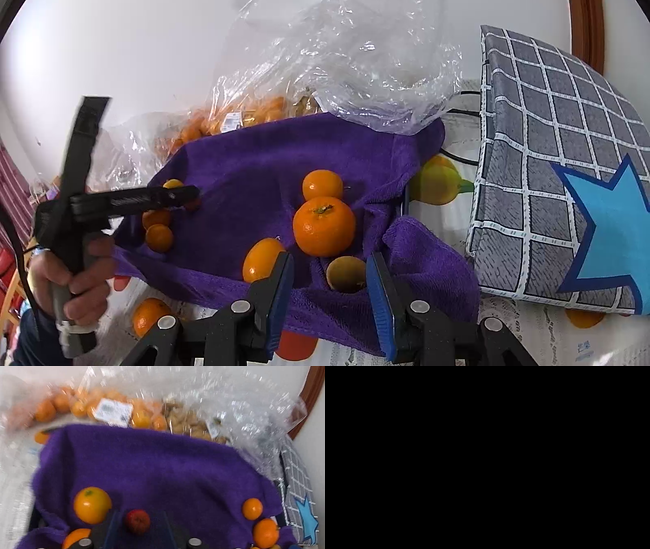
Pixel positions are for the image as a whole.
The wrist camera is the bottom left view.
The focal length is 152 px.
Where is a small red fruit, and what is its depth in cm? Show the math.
Pixel: (137, 521)
Edge pixels: (128, 528), (148, 514)
Size in pixels = sqrt((148 - 128)**2 + (528 - 514)**2) = 24 px
True size ~ 2.2 cm
Depth = focal length * true size / size in pixels = 152 * 2.2 / 24 = 13.9 cm
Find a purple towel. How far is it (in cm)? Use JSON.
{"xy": [154, 471], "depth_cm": 19.3}
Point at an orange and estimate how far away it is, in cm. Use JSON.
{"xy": [92, 505], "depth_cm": 12.0}
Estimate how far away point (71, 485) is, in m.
0.153
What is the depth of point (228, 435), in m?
0.221
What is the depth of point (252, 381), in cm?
16.3
